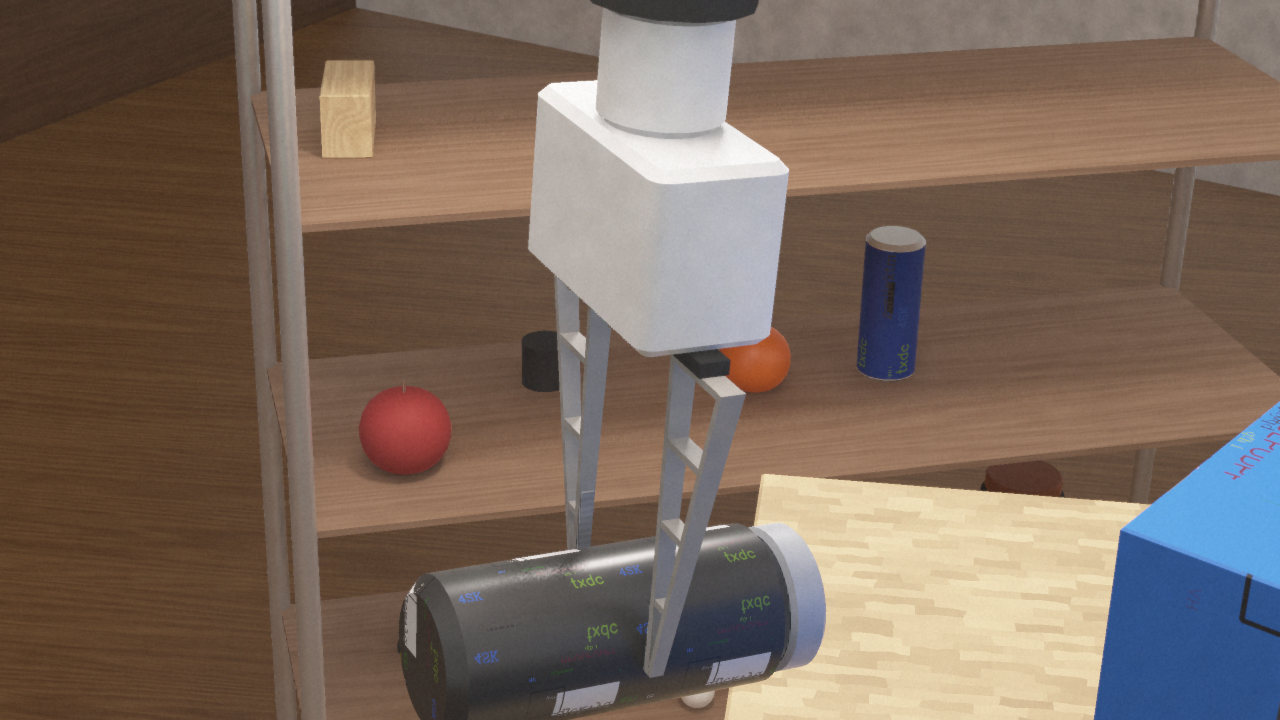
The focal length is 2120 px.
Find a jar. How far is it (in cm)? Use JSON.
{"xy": [597, 627], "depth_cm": 74.2}
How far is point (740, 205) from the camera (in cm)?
66.6
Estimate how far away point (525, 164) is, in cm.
166.5
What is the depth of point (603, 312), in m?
0.69
